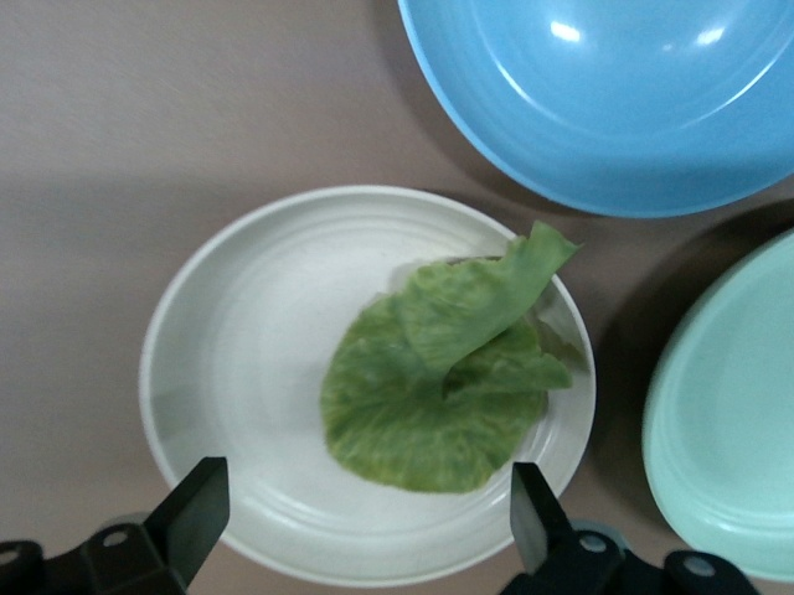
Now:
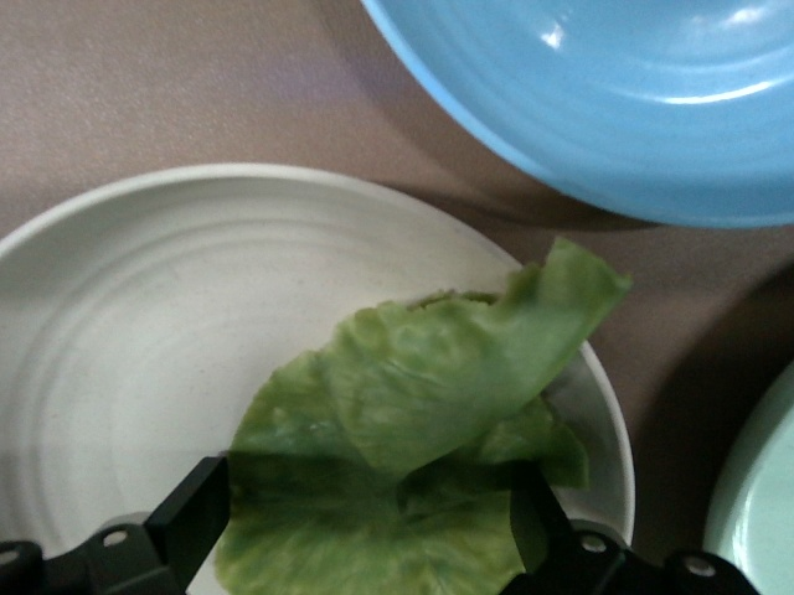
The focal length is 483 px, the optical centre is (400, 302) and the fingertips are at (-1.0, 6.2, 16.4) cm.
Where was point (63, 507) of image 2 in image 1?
[225, 405]
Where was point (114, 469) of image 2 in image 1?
[259, 379]
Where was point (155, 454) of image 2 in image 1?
[286, 368]
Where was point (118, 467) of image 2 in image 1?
[262, 378]
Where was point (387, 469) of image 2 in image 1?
[437, 365]
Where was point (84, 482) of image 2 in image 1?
[240, 388]
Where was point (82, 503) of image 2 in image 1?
[237, 402]
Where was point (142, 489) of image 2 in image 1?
[276, 391]
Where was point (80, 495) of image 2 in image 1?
[236, 396]
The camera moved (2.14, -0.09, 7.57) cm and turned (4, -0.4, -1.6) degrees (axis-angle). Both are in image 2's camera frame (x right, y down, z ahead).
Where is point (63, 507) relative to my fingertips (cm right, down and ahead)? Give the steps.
Same point in image 1: (225, 405)
Lens distortion: small
With the camera's turn undone = (225, 405) rotated by (-4, 0.4, 1.6) degrees = (223, 436)
Shift in x = 223 - 63 = 160 px
Pixels from centre = 223 - 400 = -177 px
Depth = (focal length · move right - pixels from centre · move ahead) / shift = (483 · 2.14 - (-177) · 7.57) / 160 = (1033.62 - (-1339.89)) / 160 = 2373.51 / 160 = 14.8 cm
Right of the camera ≈ -10.5 cm
Down from the camera ≈ 6.4 cm
Offset = (right, down, depth) - fingertips = (-10.5, 6.4, 14.8) - (-1.0, 6.2, 16.4) = (-9.5, 0.2, -1.6) cm
Would the fingertips close on that exact spot? no
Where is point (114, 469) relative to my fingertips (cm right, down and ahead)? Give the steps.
Same point in image 1: (259, 379)
Lens distortion: small
With the camera's turn undone = (259, 379) rotated by (-4, 0.4, 1.6) degrees = (258, 410)
Shift in x = 258 - 114 = 144 px
Pixels from centre = 258 - 400 = -142 px
Depth = (focal length · move right - pixels from centre · move ahead) / shift = (483 · 2.14 - (-142) · 7.57) / 144 = (1033.62 - (-1074.94)) / 144 = 2108.56 / 144 = 14.6 cm
Right of the camera ≈ -8.8 cm
Down from the camera ≈ 5.1 cm
Offset = (right, down, depth) - fingertips = (-8.8, 5.1, 14.6) - (-1.0, 6.2, 16.4) = (-7.8, -1.1, -1.8) cm
Would the fingertips close on that exact spot? no
